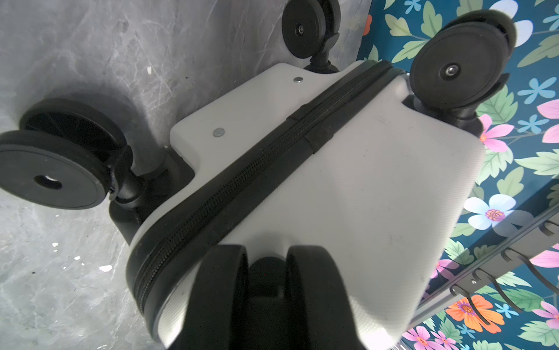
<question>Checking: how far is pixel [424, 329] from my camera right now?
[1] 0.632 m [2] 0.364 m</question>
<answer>[1] 0.632 m</answer>
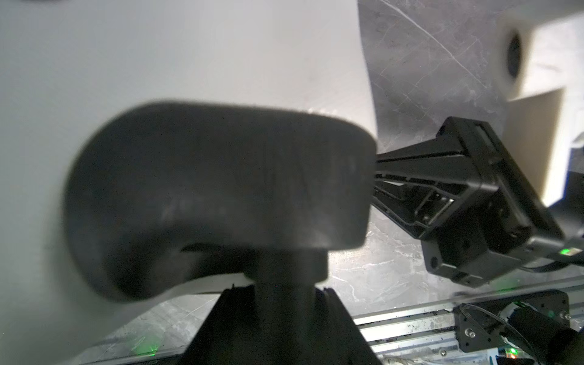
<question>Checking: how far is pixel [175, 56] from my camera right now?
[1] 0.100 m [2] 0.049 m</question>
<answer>[2] 0.049 m</answer>
